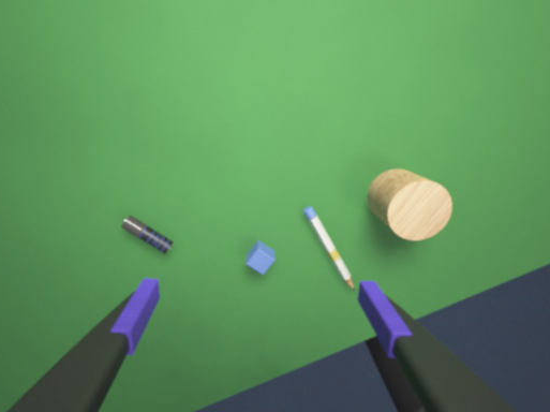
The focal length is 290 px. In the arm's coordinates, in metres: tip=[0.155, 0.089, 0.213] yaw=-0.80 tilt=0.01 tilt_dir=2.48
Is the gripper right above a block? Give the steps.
Block: pixel (261, 258)
Spot straight below the gripper: (256, 205)
Offset right in the image: about 0.005 m
Offset up in the image: about -0.045 m
Image right, in the arm's axes = (cos(yaw), sin(yaw)) = (cos(-0.80), sin(-0.80)) = (0.697, -0.717)
Image up, in the arm's axes = (-sin(yaw), cos(yaw)) = (0.717, 0.697)
Move = offset right * image right + offset up * image up = 0.005 * (0.697, -0.717) + (-0.045) * (0.717, 0.697) = (-0.029, -0.035) m
Target = tip + move = (0.155, 0.089) + (-0.029, -0.035) = (0.126, 0.054) m
Length of the move = sqrt((-0.029)^2 + (-0.035)^2) = 0.045 m
Lined up (within 0.02 m)? 0.045 >= 0.02, so no
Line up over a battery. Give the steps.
Battery: pixel (147, 234)
Spot straight below the gripper: (256, 205)
Offset right in the image: about -0.105 m
Offset up in the image: about -0.026 m
Image right, in the arm's axes = (cos(yaw), sin(yaw)) = (cos(-0.80), sin(-0.80)) = (0.697, -0.717)
Image up, in the arm's axes = (-sin(yaw), cos(yaw)) = (0.717, 0.697)
Move = offset right * image right + offset up * image up = -0.105 * (0.697, -0.717) + (-0.026) * (0.717, 0.697) = (-0.092, 0.057) m
Target = tip + move = (0.155, 0.089) + (-0.092, 0.057) = (0.063, 0.146) m
Length of the move = sqrt((-0.092)^2 + 0.057^2) = 0.108 m
Lined up before the move (within 0.02 m)? 0.108 >= 0.02, so no
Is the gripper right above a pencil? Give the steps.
Pencil: pixel (328, 246)
Spot straight below the gripper: (256, 205)
Offset right in the image: about 0.072 m
Offset up in the image: about -0.038 m
Image right, in the arm's axes = (cos(yaw), sin(yaw)) = (cos(-0.80), sin(-0.80)) = (0.697, -0.717)
Image up, in the arm's axes = (-sin(yaw), cos(yaw)) = (0.717, 0.697)
Move = offset right * image right + offset up * image up = 0.072 * (0.697, -0.717) + (-0.038) * (0.717, 0.697) = (0.023, -0.078) m
Target = tip + move = (0.155, 0.089) + (0.023, -0.078) = (0.178, 0.011) m
Length of the move = sqrt(0.023^2 + (-0.078)^2) = 0.081 m
Lined up (within 0.02 m)? 0.081 >= 0.02, so no
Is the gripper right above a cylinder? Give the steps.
Cylinder: pixel (410, 204)
Spot straight below the gripper: (256, 205)
Offset right in the image: about 0.124 m
Offset up in the image: about 0.019 m
Image right, in the arm's axes = (cos(yaw), sin(yaw)) = (cos(-0.80), sin(-0.80)) = (0.697, -0.717)
Image up, in the arm's axes = (-sin(yaw), cos(yaw)) = (0.717, 0.697)
Move = offset right * image right + offset up * image up = 0.124 * (0.697, -0.717) + 0.019 * (0.717, 0.697) = (0.100, -0.076) m
Target = tip + move = (0.155, 0.089) + (0.100, -0.076) = (0.255, 0.013) m
Length of the move = sqrt(0.100^2 + (-0.076)^2) = 0.126 m
Lined up (within 0.02 m)? 0.126 >= 0.02, so no
